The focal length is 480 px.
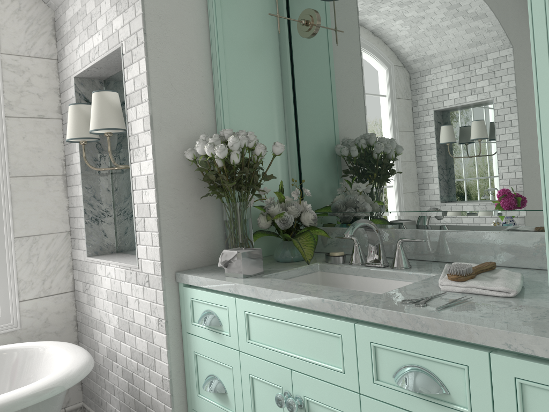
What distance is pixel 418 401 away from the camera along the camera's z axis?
1266 millimetres

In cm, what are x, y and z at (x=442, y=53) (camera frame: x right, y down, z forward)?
(68, -54, 193)

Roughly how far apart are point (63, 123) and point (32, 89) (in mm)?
267

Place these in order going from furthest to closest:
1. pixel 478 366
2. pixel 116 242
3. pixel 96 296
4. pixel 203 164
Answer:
1. pixel 116 242
2. pixel 96 296
3. pixel 203 164
4. pixel 478 366

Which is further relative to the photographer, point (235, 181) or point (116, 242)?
point (116, 242)

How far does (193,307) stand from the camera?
212cm

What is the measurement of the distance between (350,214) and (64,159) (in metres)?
1.91

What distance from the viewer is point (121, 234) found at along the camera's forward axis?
2911mm

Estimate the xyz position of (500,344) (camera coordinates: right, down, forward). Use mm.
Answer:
(517, 363, 1087)

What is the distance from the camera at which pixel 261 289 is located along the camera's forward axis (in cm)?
173

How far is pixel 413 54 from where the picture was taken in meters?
2.03

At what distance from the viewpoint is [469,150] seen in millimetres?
1864

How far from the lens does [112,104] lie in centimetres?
239

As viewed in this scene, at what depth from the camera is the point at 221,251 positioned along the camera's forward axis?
2.38 meters

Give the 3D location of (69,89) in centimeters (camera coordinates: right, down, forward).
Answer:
(-126, -59, 293)

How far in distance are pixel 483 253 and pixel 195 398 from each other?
4.57 ft

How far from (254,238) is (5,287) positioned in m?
1.62

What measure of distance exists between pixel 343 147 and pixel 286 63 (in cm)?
61

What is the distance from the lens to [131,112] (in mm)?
2307

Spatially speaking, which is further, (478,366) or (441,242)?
(441,242)

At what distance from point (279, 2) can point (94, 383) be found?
2.50 m

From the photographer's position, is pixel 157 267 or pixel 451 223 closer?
pixel 451 223

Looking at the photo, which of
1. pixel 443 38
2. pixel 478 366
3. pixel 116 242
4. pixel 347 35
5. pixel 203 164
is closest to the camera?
pixel 478 366
